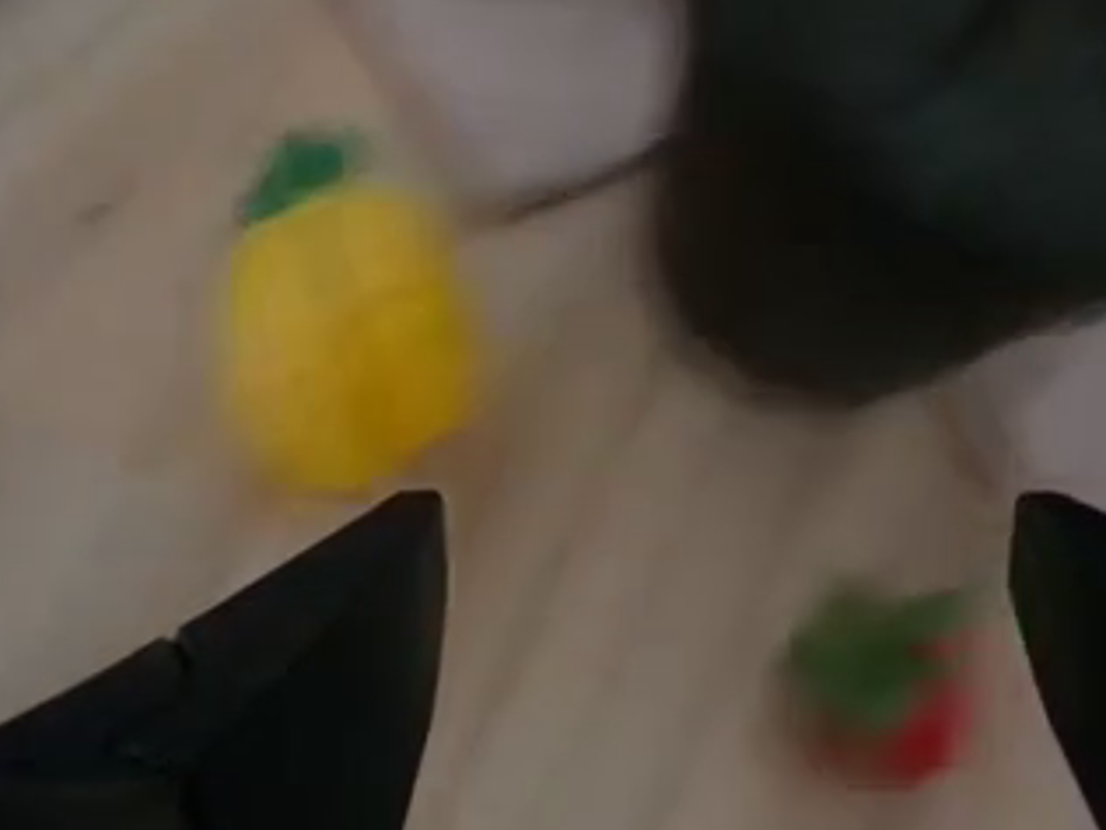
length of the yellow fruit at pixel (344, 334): 72 millimetres.
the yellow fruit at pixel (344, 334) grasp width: 43 millimetres.
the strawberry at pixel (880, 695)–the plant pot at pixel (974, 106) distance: 106 millimetres.
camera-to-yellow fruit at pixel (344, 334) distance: 193 millimetres.
